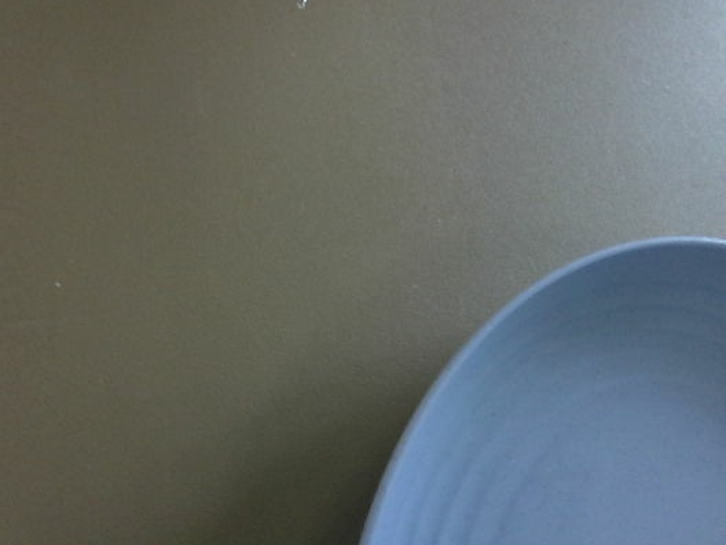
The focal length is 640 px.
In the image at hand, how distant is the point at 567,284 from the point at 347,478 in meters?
0.078

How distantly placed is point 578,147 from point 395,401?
0.110 meters

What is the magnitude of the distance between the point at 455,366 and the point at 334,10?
12.0 cm

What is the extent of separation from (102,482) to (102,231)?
0.203ft

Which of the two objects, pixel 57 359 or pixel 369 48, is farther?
pixel 369 48

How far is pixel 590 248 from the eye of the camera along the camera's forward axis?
0.689 feet

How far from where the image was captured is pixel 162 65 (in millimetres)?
181

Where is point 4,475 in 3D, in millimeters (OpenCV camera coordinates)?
(-81, 46, 145)

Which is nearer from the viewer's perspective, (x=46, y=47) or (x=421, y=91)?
(x=46, y=47)

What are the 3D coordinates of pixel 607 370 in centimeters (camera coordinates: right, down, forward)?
(7.4, 3.0, 19.2)

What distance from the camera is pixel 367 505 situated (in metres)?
0.168

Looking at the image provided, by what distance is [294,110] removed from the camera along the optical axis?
0.190 m

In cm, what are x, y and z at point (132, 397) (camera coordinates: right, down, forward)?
(-5.7, 3.1, 15.8)

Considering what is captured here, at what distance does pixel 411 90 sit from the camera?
204mm

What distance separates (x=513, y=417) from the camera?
0.579 ft

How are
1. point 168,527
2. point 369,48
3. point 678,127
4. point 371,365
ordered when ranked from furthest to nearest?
1. point 678,127
2. point 369,48
3. point 371,365
4. point 168,527

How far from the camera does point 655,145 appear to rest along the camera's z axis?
9.03 inches

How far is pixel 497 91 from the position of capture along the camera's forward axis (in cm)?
21.4

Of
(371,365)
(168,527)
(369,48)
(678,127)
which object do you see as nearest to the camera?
(168,527)

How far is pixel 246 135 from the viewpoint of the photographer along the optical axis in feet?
0.602

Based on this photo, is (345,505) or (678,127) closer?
(345,505)

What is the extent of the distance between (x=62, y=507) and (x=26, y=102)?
102mm

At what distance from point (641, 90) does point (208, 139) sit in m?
0.158
